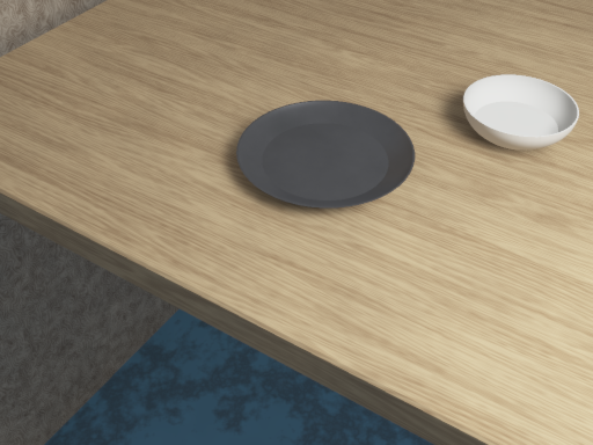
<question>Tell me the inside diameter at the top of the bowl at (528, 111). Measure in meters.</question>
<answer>0.09</answer>
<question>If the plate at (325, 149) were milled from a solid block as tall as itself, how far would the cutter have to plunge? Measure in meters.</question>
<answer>0.01</answer>
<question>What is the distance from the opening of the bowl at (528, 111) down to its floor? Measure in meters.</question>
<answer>0.02</answer>
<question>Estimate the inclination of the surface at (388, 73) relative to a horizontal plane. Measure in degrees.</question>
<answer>0</answer>
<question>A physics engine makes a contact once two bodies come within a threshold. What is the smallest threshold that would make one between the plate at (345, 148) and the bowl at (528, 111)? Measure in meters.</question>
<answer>0.05</answer>
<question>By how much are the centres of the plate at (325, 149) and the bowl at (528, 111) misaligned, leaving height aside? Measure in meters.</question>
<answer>0.16</answer>
